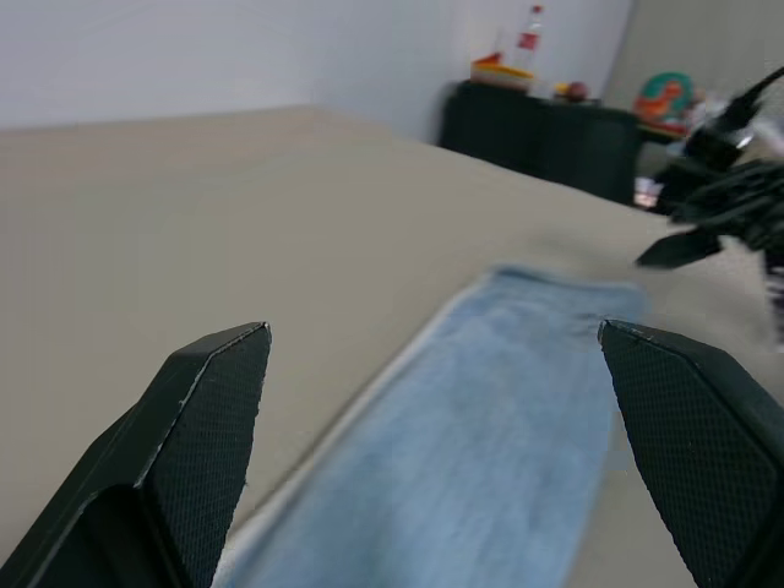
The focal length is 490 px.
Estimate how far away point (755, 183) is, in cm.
30.9
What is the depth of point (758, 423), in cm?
6.1
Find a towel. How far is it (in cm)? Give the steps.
Pixel: (461, 483)
Endpoints: (372, 391), (576, 553)
Size in pixels = sqrt((576 - 372)^2 + (553 - 391)^2) = 260 px
Real size: about 11.3 cm
Distance from the camera = focal length * real size / size in pixels = 490 * 11.3 / 260 = 21.3 cm
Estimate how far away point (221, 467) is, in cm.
7.7
